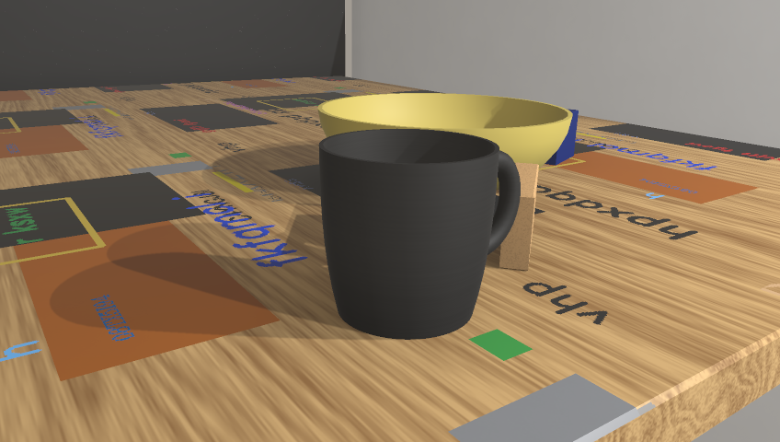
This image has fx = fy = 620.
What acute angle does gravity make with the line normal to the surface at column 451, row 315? ~79°
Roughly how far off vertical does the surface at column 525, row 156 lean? ~24°
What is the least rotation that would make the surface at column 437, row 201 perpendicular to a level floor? ~1°
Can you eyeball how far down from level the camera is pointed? ~18°
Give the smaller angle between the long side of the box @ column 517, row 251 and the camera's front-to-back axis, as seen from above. ~14°
